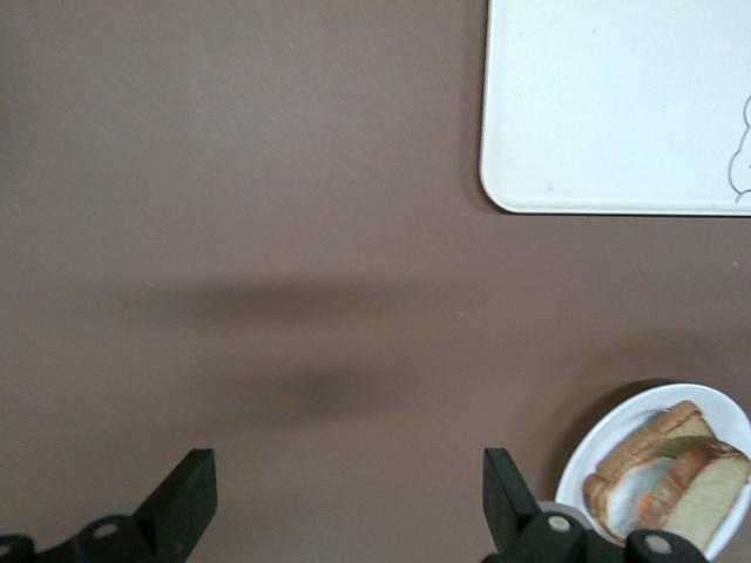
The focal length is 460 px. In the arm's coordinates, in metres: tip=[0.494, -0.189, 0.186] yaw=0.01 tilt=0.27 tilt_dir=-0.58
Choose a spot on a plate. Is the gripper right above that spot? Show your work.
Plate: at (725, 416)
Spot straight below the gripper: (307, 310)
Error right in the picture ≈ 0.381 m
Error up in the picture ≈ -0.127 m
Picture right, in the arm's axes = (cos(yaw), sin(yaw)) = (cos(0.01), sin(0.01)) = (1.000, 0.010)
Picture up, in the arm's axes = (-sin(yaw), cos(yaw)) = (-0.010, 1.000)
Move = error right × picture right + error up × picture up = 0.381 × (1.000, 0.010) + (-0.127) × (-0.010, 1.000) = (0.382, -0.123) m
Target = tip + move = (0.494, -0.189) + (0.382, -0.123) = (0.876, -0.312) m
Length of the move = √(0.382² + (-0.123)²) = 0.401 m
Lined up (within 0.02 m)? 0.401 ≥ 0.02, so no
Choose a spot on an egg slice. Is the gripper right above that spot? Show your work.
Egg slice: at (627, 497)
Spot straight below the gripper: (307, 310)
Error right in the picture ≈ 0.280 m
Error up in the picture ≈ -0.195 m
Picture right, in the arm's axes = (cos(yaw), sin(yaw)) = (cos(0.01), sin(0.01)) = (1.000, 0.010)
Picture up, in the arm's axes = (-sin(yaw), cos(yaw)) = (-0.010, 1.000)
Move = error right × picture right + error up × picture up = 0.280 × (1.000, 0.010) + (-0.195) × (-0.010, 1.000) = (0.282, -0.192) m
Target = tip + move = (0.494, -0.189) + (0.282, -0.192) = (0.776, -0.381) m
Length of the move = √(0.282² + (-0.192)²) = 0.341 m
Lined up (within 0.02 m)? 0.341 ≥ 0.02, so no
